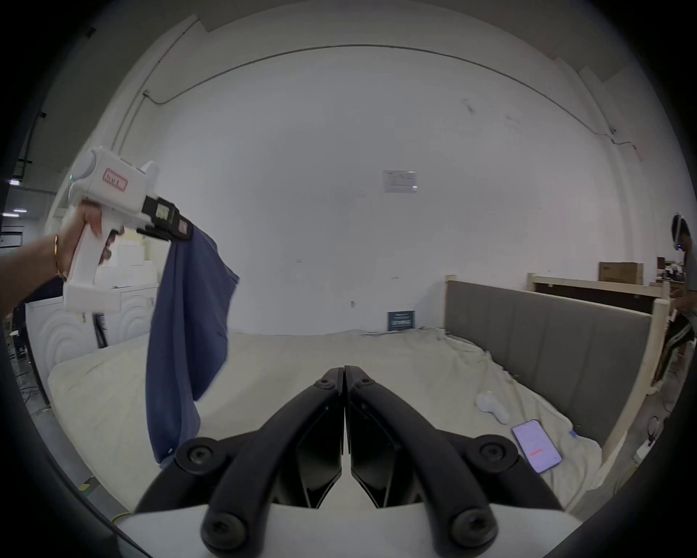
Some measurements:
Say which is more distant from the camera: point (382, 205) or point (245, 407). Answer: Point (382, 205)
Guess how far point (441, 384) is from the lens. Answer: Approx. 1.9 ft
Please tell me the depth of point (482, 213) as seen from the camera. Answer: Approx. 4.0 ft
In three-dimensional space, how far apart are point (382, 205) and point (410, 101)? Answer: Approx. 3.1 ft
Give me the depth of point (435, 232). Answer: Approx. 4.1 ft
